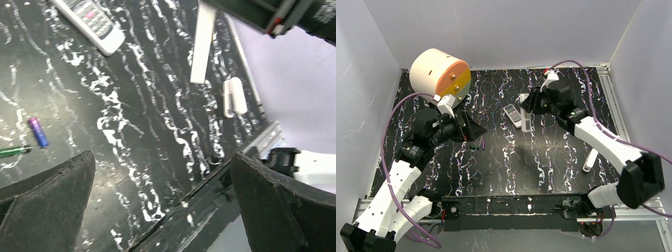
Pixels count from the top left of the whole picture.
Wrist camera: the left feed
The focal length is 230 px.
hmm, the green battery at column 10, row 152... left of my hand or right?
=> left
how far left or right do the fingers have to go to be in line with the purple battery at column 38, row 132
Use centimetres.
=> 17 cm left
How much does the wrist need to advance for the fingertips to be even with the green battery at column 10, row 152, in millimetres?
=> 77 mm
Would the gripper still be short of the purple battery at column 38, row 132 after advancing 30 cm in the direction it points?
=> no
